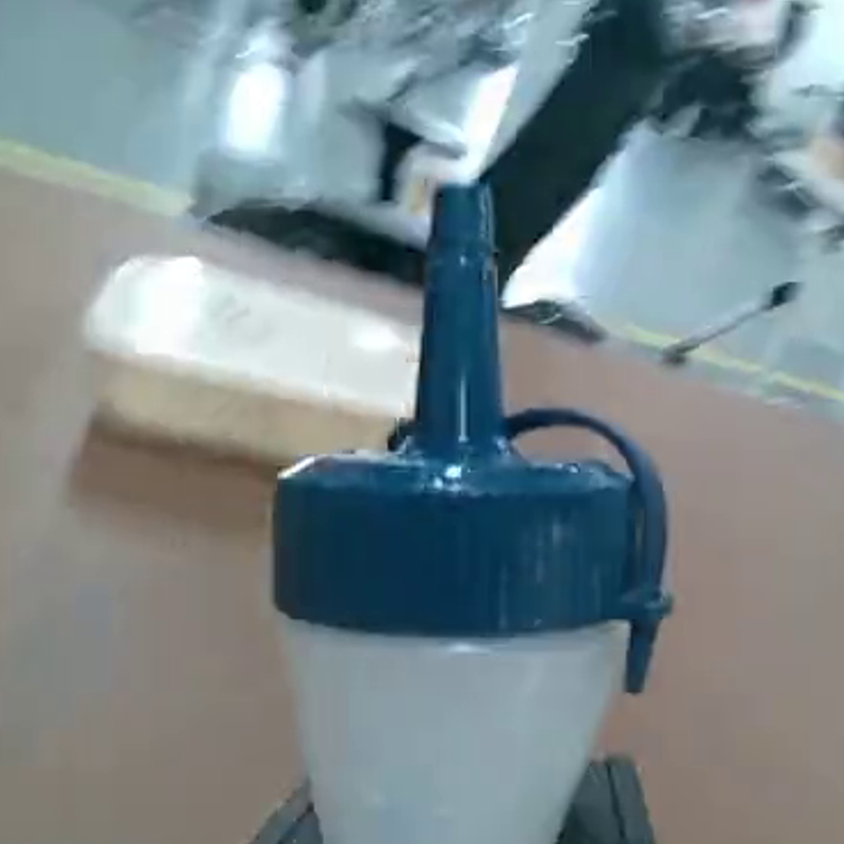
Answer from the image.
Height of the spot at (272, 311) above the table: 68 millimeters.
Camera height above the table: 330 millimeters.
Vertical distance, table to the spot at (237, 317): 69 millimeters.
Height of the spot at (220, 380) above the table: 59 millimeters.
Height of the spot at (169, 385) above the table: 47 millimeters.
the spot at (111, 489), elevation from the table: 0 millimeters.
